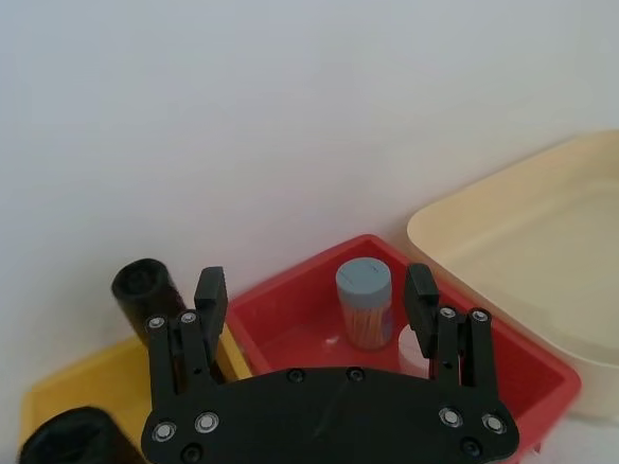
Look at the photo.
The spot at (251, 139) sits 35.5 centimeters from the camera.
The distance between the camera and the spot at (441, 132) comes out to 46.7 centimeters.
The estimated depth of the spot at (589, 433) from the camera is 34.1 centimeters.
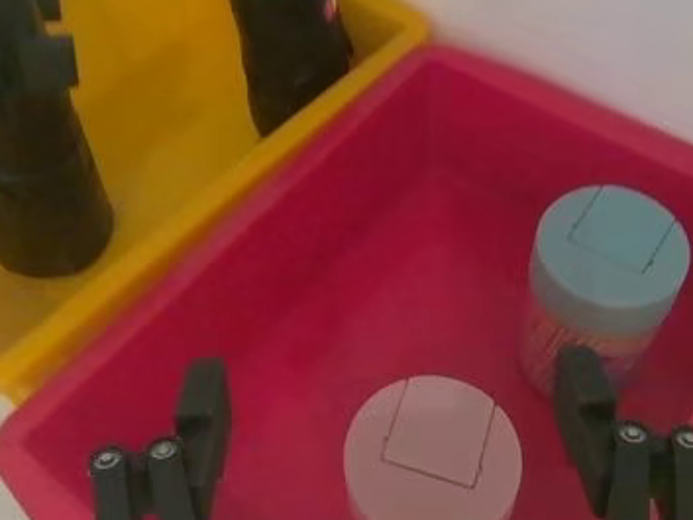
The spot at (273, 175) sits 30.4 centimeters from the camera.
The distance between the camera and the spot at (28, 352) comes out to 26.2 centimeters.
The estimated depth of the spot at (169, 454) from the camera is 15.0 centimeters.
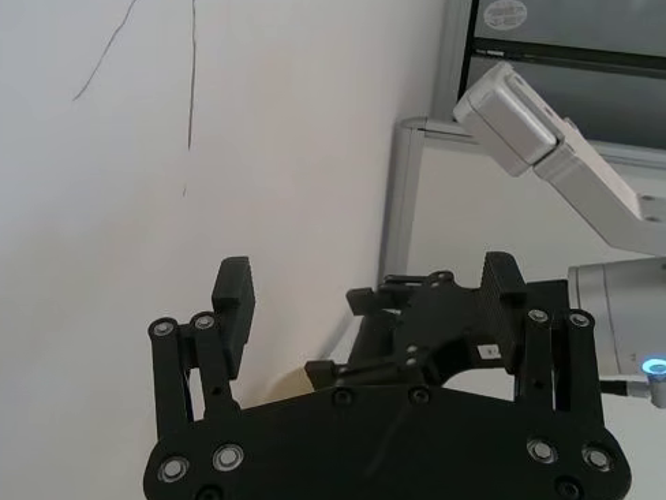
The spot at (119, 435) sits 32.8 centimeters from the camera.
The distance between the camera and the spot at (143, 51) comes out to 25.0 centimeters.
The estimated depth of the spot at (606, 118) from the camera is 108.6 centimeters.
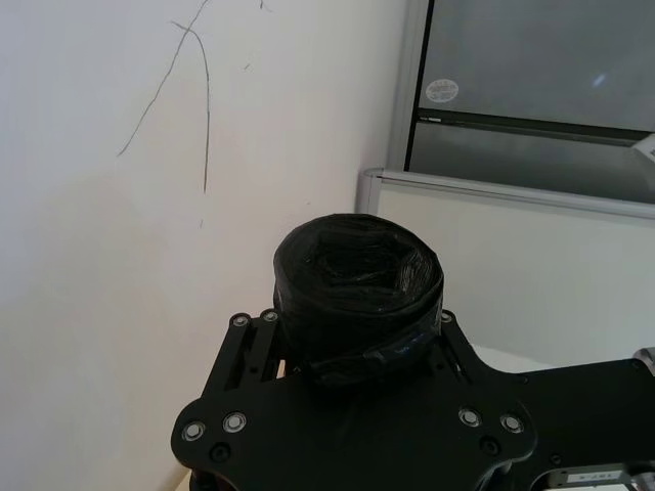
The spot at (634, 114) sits 100.1 centimeters from the camera.
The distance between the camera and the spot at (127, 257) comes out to 25.7 centimeters.
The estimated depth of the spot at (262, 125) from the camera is 37.5 centimeters.
